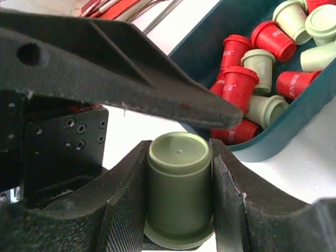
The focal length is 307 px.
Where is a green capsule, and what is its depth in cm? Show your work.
Pixel: (178, 185)
Opposite edges: (178, 132), (178, 249)
Span in the image = 249 - 132 = 117 px
True span ≈ 4.7 cm
Distance from the camera = focal length · true span / span in the image = 307 · 4.7 / 117 = 12.3 cm
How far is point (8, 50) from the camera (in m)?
0.09
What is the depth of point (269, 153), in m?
0.28
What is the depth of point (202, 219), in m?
0.12
